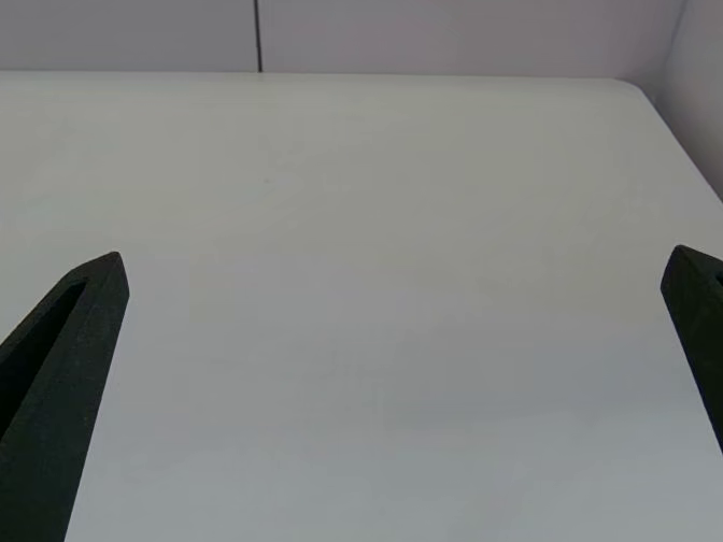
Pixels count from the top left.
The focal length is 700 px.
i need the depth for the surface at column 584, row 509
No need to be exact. Depth: 36 cm.
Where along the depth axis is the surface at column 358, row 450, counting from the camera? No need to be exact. The depth is 38 cm.
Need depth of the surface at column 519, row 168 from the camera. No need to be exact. It's roughly 61 cm from the lens.
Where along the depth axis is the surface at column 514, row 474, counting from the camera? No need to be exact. About 38 cm from the camera.
